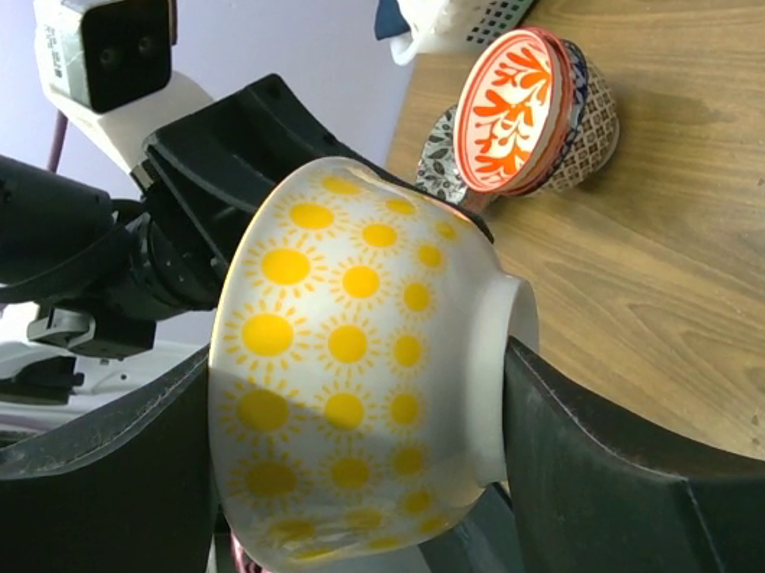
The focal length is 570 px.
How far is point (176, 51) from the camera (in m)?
0.737
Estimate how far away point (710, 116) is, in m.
0.349
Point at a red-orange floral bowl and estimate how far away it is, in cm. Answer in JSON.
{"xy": [508, 113], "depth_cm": 44.9}
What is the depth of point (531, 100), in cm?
43.6
